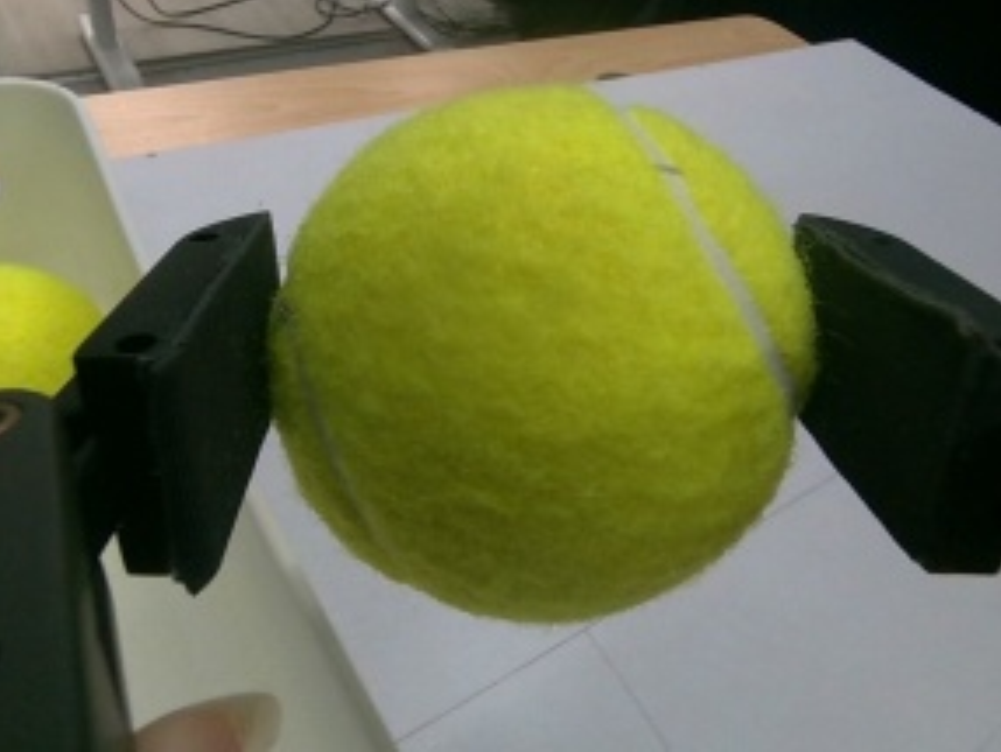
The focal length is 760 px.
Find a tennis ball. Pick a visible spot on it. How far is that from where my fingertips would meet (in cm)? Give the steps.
Where the fingertips would meet: pixel (516, 299), depth ≈ 10.8 cm
Tennis ball: pixel (540, 344), depth ≈ 7.7 cm
Forward = object depth − fingertip depth = 7.7 − 10.8 = -3.1 cm
Right of the fingertips ≈ 0.1 cm
Down from the fingertips ≈ 0.6 cm
Straight-line distance = √(forward² + right² + down²) = √((-3.1)² + 0.1² + 0.6²) = 3.2 cm
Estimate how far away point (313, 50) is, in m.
1.964
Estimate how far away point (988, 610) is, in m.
0.273
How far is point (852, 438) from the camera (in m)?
0.095
